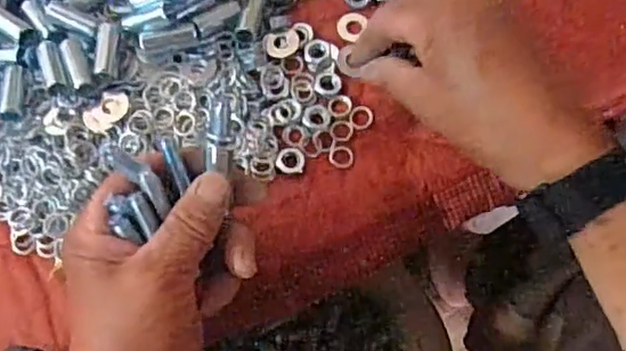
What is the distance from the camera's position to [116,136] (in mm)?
379

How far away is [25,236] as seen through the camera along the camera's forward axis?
37.2cm

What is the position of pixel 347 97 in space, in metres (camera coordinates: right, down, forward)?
(0.021, -0.047, 0.400)

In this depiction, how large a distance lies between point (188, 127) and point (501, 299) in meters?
0.24

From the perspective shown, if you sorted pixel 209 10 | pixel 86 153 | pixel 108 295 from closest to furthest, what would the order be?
pixel 108 295 → pixel 86 153 → pixel 209 10

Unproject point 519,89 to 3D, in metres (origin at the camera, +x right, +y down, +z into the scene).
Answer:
(0.094, -0.039, 0.305)

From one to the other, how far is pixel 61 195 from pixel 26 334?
0.08 metres

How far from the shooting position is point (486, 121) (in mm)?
316

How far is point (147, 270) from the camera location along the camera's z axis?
0.933 ft

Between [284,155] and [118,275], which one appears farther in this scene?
[284,155]

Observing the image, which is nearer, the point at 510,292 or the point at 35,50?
the point at 35,50

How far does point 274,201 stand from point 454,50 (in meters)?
0.13

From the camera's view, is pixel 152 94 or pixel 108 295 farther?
pixel 152 94

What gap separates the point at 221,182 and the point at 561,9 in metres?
0.26

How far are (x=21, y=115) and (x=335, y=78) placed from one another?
0.611 feet

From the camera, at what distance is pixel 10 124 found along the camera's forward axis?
14.92 inches

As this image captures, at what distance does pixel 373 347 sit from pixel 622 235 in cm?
42.6

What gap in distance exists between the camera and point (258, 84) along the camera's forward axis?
39.9 cm

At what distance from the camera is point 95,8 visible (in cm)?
40.8

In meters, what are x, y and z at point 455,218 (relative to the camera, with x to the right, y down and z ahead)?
(0.085, 0.025, 0.398)

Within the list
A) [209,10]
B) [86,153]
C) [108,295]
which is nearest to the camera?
[108,295]

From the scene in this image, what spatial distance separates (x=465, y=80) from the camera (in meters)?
0.32

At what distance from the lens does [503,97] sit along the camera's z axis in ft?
1.01
